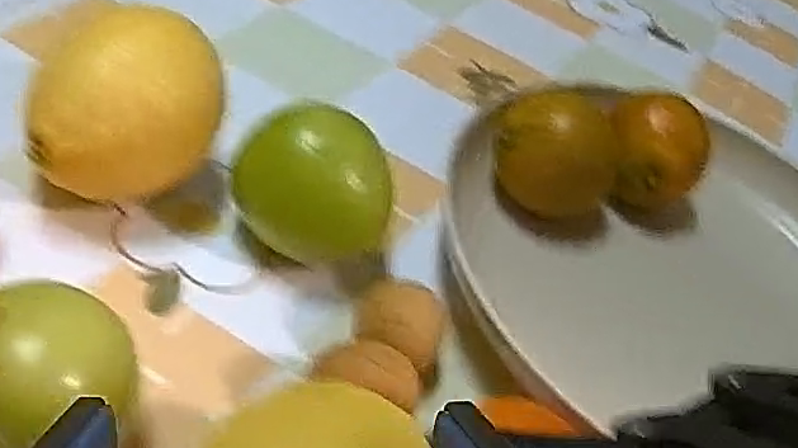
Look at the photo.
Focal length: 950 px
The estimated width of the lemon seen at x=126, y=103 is 5.7 centimeters.
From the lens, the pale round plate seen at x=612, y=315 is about 29.3 centimeters away.
